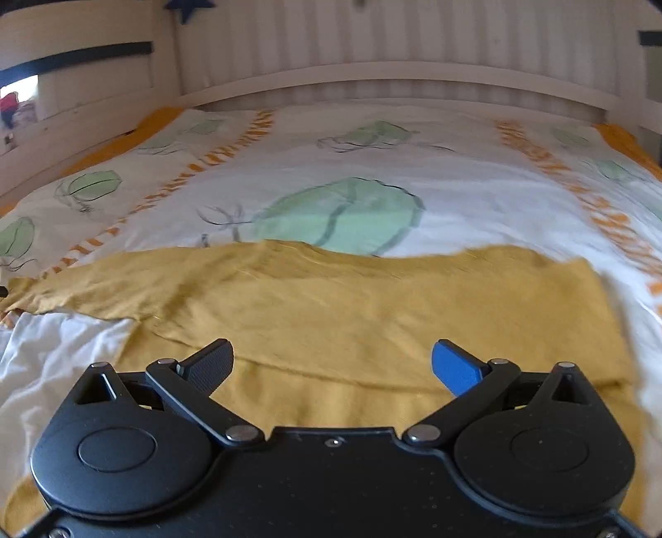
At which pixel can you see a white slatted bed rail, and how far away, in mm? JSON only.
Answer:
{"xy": [372, 79], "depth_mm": 896}

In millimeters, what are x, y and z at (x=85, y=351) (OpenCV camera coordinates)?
(-228, 72, 204)

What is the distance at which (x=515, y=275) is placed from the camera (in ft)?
0.736

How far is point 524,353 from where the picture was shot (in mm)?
162

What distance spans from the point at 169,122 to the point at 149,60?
13.14 inches

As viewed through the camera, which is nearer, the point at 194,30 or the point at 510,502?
the point at 510,502

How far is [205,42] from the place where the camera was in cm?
90.2

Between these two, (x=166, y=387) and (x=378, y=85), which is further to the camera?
(x=378, y=85)

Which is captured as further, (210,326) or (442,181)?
(442,181)

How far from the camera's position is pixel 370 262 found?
28.4 centimetres

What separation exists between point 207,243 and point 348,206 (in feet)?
0.602

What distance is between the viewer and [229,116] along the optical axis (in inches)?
38.03

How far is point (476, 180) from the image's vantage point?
42.9 centimetres

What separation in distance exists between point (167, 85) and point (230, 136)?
0.487m

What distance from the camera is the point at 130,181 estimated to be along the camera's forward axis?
587mm

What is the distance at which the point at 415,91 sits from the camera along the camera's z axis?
0.889 m

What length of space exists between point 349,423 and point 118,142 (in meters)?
1.075

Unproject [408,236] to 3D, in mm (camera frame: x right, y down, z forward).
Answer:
(75, -37, 314)

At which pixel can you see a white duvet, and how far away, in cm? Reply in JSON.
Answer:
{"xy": [455, 199], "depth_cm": 37.8}
